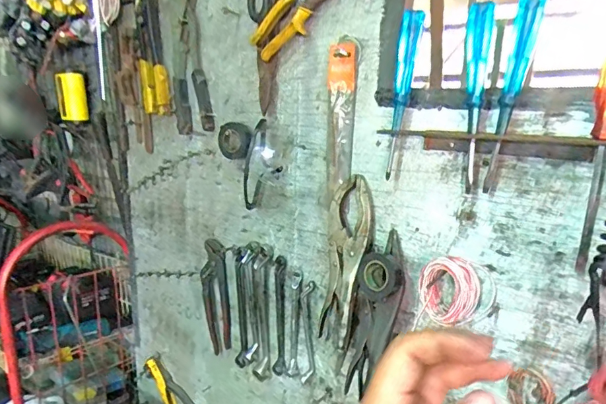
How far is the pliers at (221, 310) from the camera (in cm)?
90.2
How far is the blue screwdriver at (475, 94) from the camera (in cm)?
49.9
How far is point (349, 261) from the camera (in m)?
0.636
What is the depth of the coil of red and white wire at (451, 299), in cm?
56.2
